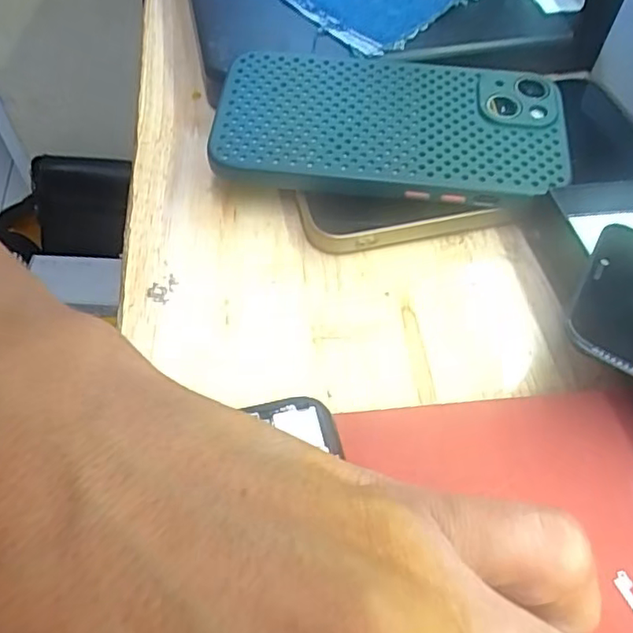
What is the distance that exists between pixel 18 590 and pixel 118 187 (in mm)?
859

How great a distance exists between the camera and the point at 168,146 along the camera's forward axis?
0.278m

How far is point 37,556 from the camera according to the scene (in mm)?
91

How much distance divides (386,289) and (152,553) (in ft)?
0.522

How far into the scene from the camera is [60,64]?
3.090 ft

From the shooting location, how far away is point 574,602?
10.7 cm

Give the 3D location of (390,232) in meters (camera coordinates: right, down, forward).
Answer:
(0.030, -0.034, 0.234)

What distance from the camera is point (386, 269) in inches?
9.27

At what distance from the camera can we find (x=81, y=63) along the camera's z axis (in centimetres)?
92.0

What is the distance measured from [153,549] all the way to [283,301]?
148 millimetres

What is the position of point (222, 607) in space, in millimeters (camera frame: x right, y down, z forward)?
(-13, 40, 81)

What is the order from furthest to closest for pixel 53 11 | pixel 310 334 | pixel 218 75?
pixel 53 11 > pixel 218 75 > pixel 310 334

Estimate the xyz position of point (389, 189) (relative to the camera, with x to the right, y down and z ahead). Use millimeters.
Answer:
(29, -51, 235)

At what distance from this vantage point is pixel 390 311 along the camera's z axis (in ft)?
0.736

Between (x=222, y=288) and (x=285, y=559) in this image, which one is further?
(x=222, y=288)

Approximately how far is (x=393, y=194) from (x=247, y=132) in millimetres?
66

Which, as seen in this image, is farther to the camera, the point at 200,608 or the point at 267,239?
the point at 267,239

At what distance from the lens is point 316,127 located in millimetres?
242

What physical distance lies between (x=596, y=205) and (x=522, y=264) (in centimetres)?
3.5

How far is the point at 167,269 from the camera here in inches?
9.31

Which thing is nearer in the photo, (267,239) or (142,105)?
(267,239)

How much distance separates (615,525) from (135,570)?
145 mm

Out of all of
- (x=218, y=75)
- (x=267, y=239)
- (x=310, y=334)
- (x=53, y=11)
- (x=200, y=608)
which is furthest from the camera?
(x=53, y=11)
